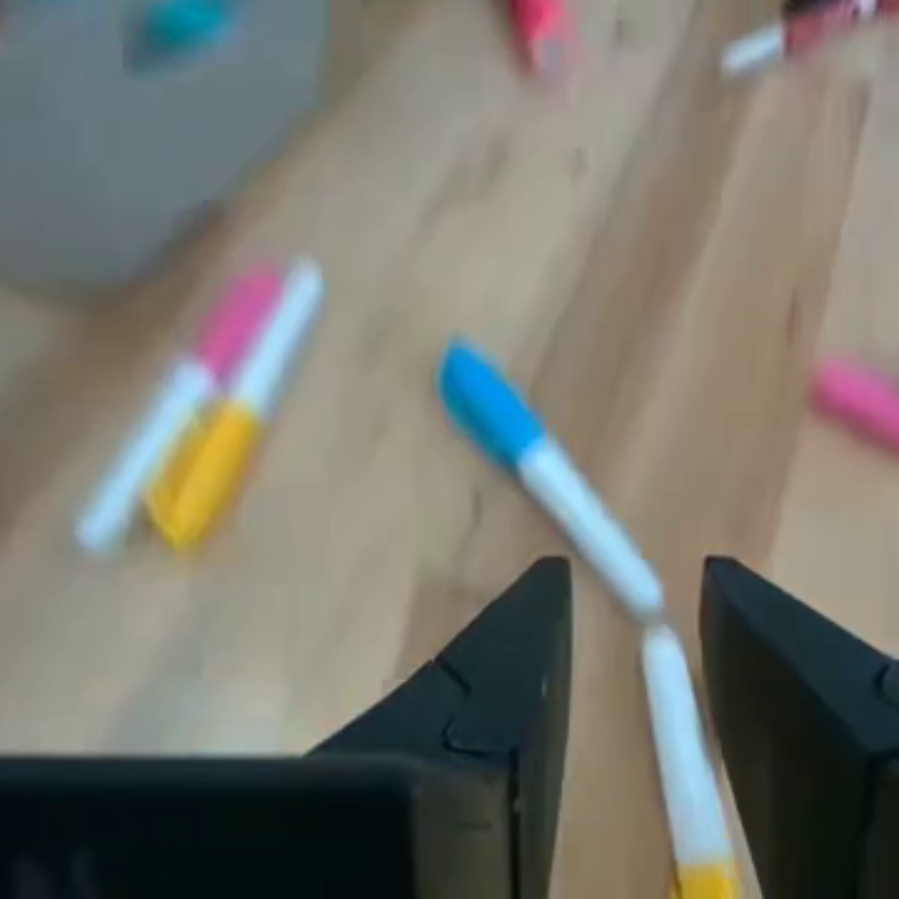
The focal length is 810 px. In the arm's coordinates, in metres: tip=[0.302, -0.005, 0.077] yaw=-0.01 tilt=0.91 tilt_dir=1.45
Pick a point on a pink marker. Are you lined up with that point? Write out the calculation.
Pink marker: pixel (865, 400)
Where the gripper would land if lowered vertically: (559, 749)
Gap right in the image: about 0.088 m
Gap up in the image: about 0.098 m
Image right, in the arm's axes = (cos(yaw), sin(yaw)) = (cos(-0.01), sin(-0.01)) = (1.000, -0.010)
Image up, in the arm's axes = (-sin(yaw), cos(yaw)) = (0.010, 1.000)
Move = gap right * image right + gap up * image up = 0.088 * (1.000, -0.010) + 0.098 * (0.010, 1.000) = (0.089, 0.097) m
New position = tip + move = (0.302, -0.005) + (0.089, 0.097) = (0.391, 0.092) m
Length of the move = sqrt(0.089^2 + 0.097^2) = 0.132 m
Lined up (within 0.02 m)? 0.132 >= 0.02, so no
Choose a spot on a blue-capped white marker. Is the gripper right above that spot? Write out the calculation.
Blue-capped white marker: pixel (488, 408)
Where the gripper would land if lowered vertically: (559, 749)
Gap right in the image: about -0.022 m
Gap up in the image: about 0.083 m
Image right, in the arm's axes = (cos(yaw), sin(yaw)) = (cos(-0.01), sin(-0.01)) = (1.000, -0.010)
Image up, in the arm's axes = (-sin(yaw), cos(yaw)) = (0.010, 1.000)
Move = gap right * image right + gap up * image up = -0.022 * (1.000, -0.010) + 0.083 * (0.010, 1.000) = (-0.021, 0.083) m
New position = tip + move = (0.302, -0.005) + (-0.021, 0.083) = (0.281, 0.078) m
Length of the move = sqrt((-0.021)^2 + 0.083^2) = 0.086 m
Lined up (within 0.02 m)? 0.086 >= 0.02, so no
